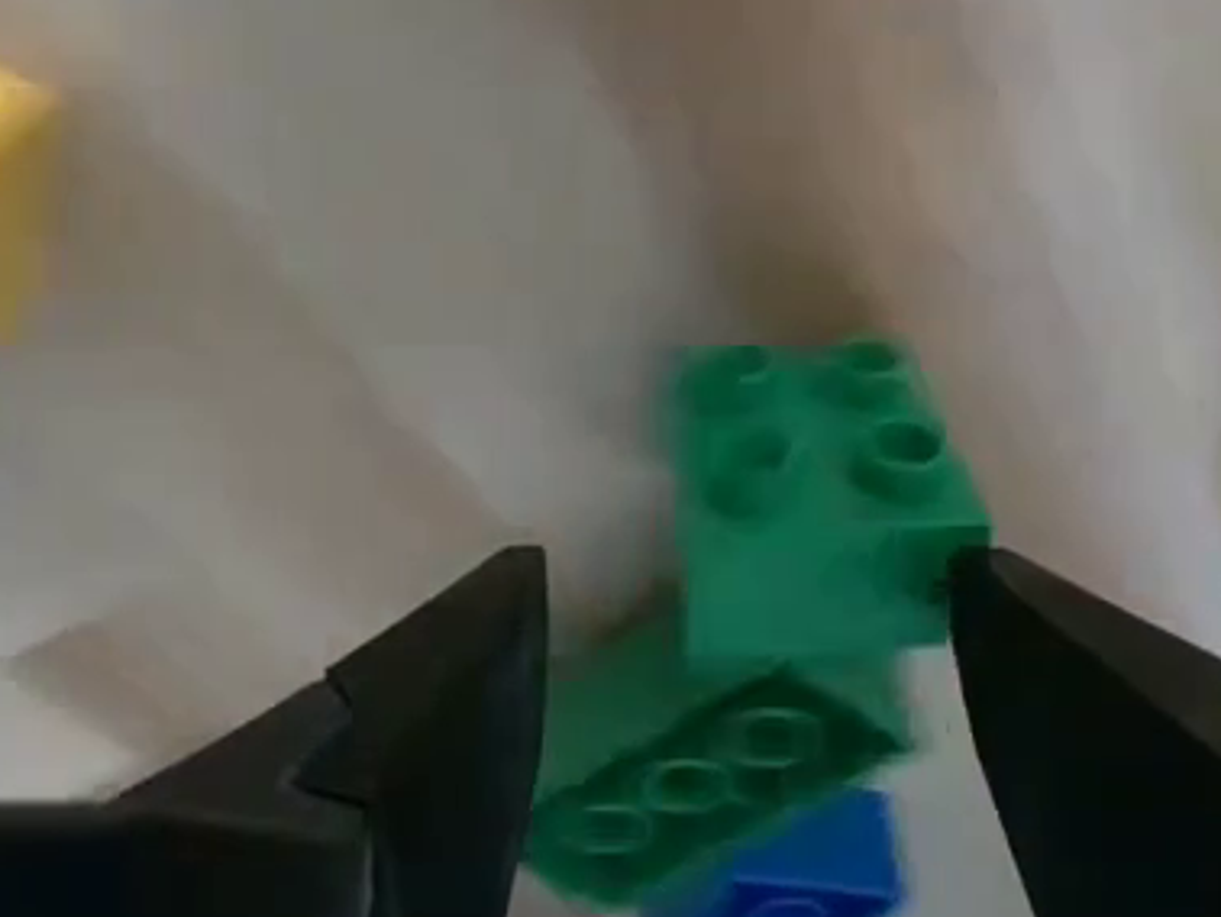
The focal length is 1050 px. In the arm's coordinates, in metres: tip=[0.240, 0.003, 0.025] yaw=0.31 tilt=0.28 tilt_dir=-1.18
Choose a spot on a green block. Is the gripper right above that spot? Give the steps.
Green block: at (831, 498)
Spot straight below the gripper: (750, 580)
Offset right in the picture ≈ 0.009 m
Offset up in the picture ≈ 0.005 m
Picture right, in the arm's axes = (cos(yaw), sin(yaw)) = (cos(0.31), sin(0.31)) = (0.952, 0.305)
Picture up, in the arm's axes = (-sin(yaw), cos(yaw)) = (-0.305, 0.952)
Move = offset right · picture right + offset up · picture up = 0.009 · (0.952, 0.305) + 0.005 · (-0.305, 0.952) = (0.007, 0.008) m
New position = tip + move = (0.240, 0.003) + (0.007, 0.008) = (0.247, 0.011) m
Distance to move = √(0.007² + 0.008²) = 0.011 m
Lined up (within 0.02 m)? 0.011 < 0.02, so yes
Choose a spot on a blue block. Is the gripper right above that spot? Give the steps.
Blue block: at (780, 892)
Spot straight below the gripper: (750, 580)
Offset right in the picture ≈ 0.009 m
Offset up in the picture ≈ -0.082 m
Picture right, in the arm's axes = (cos(yaw), sin(yaw)) = (cos(0.31), sin(0.31)) = (0.952, 0.305)
Picture up, in the arm's axes = (-sin(yaw), cos(yaw)) = (-0.305, 0.952)
Move = offset right · picture right + offset up · picture up = 0.009 · (0.952, 0.305) + (-0.082) · (-0.305, 0.952) = (0.034, -0.075) m
New position = tip + move = (0.240, 0.003) + (0.034, -0.075) = (0.274, -0.072) m
Distance to move = √(0.034² + (-0.075)²) = 0.082 m
Lined up (within 0.02 m)? 0.082 ≥ 0.02, so no
